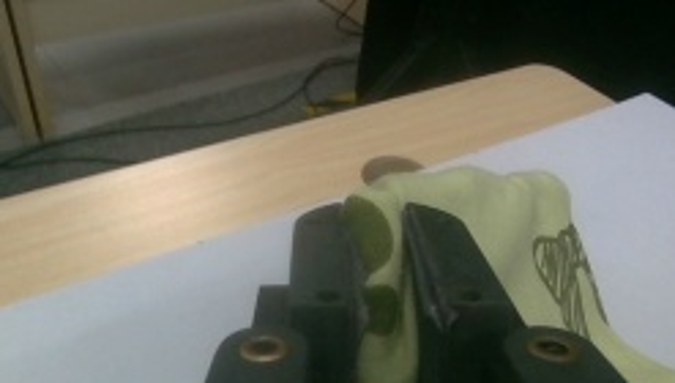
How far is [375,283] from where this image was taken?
99mm

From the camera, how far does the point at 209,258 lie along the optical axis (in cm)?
29.8

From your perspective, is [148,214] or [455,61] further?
[455,61]

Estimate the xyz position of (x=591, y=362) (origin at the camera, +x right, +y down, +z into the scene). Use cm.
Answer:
(3.0, 2.0, 6.9)

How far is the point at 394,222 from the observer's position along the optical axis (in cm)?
10.9

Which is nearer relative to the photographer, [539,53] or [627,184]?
[627,184]

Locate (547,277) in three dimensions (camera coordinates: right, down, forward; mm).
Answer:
(50, 21, 143)

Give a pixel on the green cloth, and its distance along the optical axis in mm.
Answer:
[501, 231], 140 mm

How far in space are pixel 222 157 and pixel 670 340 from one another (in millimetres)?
282

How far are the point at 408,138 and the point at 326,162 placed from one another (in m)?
0.07

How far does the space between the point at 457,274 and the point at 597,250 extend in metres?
0.29

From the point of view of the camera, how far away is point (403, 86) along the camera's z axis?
1444 millimetres

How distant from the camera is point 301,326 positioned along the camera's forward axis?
0.08m

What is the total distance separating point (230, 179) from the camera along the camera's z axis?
1.258 feet

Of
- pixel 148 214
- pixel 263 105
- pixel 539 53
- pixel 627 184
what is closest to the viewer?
pixel 148 214

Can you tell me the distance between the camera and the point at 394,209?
0.11 m

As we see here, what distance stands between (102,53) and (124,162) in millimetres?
517

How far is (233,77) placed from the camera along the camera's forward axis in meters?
1.73
